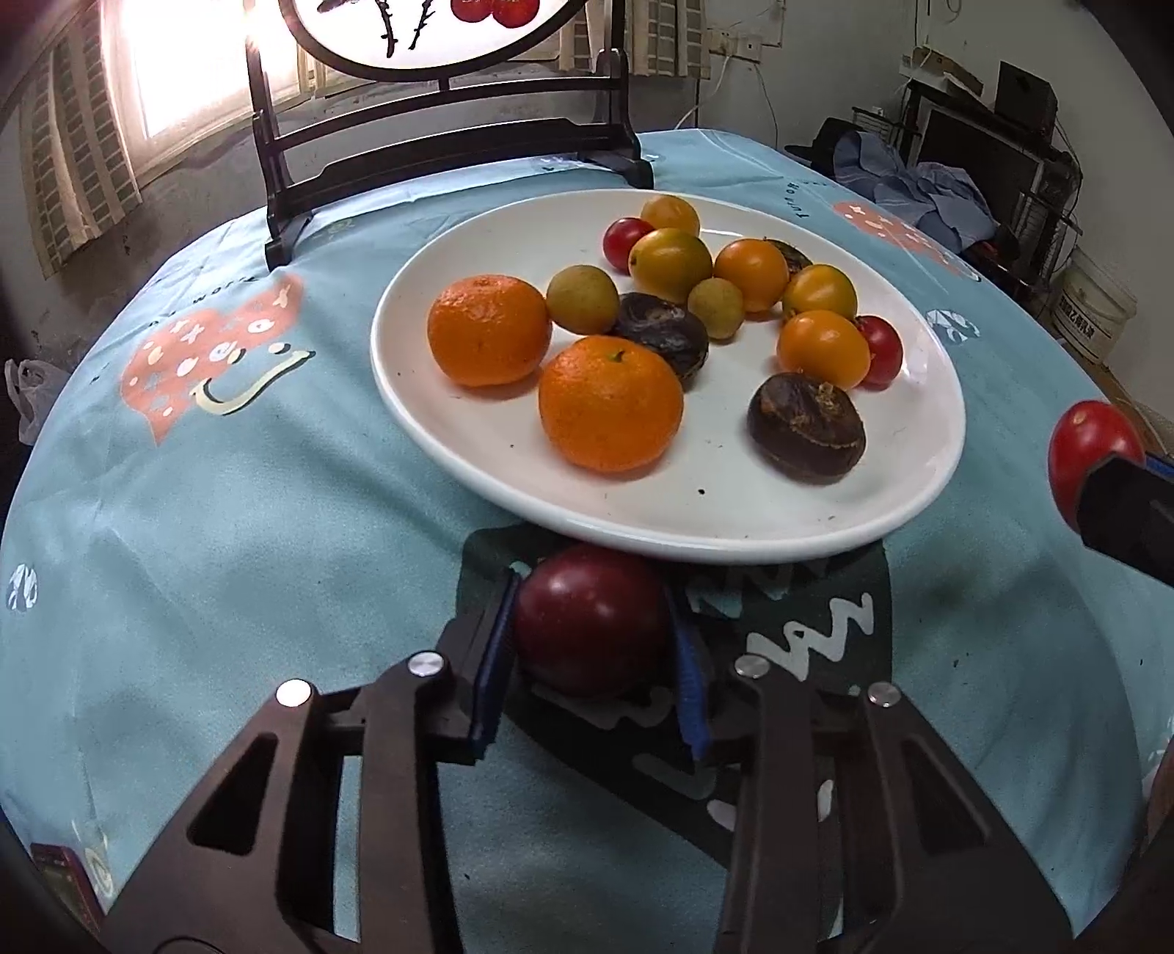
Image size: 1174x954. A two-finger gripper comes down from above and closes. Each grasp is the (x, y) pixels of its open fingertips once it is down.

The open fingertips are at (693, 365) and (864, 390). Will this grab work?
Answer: No

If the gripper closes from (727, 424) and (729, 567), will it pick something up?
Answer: No

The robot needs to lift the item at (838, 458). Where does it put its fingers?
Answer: [[716, 439], [878, 443]]

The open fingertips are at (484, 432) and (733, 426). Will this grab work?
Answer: Yes

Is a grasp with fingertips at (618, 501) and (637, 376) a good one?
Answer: Yes

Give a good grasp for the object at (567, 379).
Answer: [[514, 409], [713, 446]]

